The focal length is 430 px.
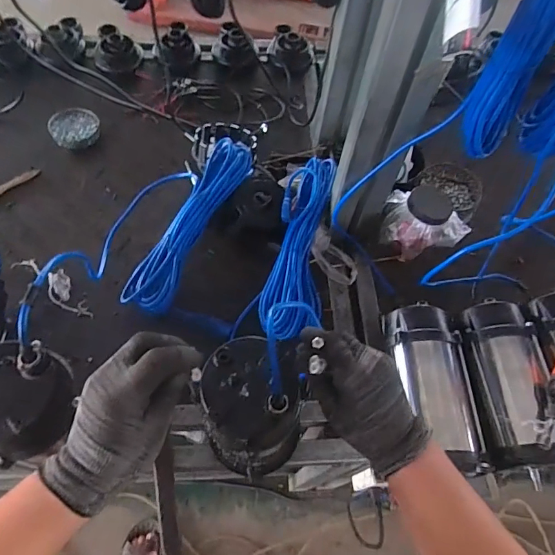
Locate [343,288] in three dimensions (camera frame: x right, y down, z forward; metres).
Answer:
(0.127, 0.020, 0.821)

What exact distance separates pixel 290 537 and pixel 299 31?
254.4 cm

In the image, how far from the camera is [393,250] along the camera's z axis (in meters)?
0.894

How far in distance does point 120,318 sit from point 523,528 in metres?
1.324

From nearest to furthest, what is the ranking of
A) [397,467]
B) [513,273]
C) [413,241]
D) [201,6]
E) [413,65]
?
[397,467] < [413,65] < [201,6] < [413,241] < [513,273]

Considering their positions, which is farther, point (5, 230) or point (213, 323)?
point (5, 230)

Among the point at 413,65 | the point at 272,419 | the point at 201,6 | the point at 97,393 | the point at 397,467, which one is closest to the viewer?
the point at 97,393

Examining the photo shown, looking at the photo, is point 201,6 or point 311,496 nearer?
point 201,6

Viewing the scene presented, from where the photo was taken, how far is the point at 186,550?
1231mm

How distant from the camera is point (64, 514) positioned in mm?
334

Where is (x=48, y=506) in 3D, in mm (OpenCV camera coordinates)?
(-178, 178, 331)

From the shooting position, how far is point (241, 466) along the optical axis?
65.0 centimetres

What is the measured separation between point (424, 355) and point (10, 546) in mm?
570

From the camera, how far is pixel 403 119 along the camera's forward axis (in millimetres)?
615

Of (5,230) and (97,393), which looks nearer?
(97,393)

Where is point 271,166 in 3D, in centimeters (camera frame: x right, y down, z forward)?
(-1.4, -25.8, 98.7)

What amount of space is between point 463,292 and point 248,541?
102.7 centimetres

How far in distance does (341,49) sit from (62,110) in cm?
65.8

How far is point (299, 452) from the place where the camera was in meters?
0.705

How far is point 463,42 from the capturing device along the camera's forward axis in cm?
41.2

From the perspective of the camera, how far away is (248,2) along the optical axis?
2.455 meters

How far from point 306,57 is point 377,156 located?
2.006 ft

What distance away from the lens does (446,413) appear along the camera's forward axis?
2.060ft
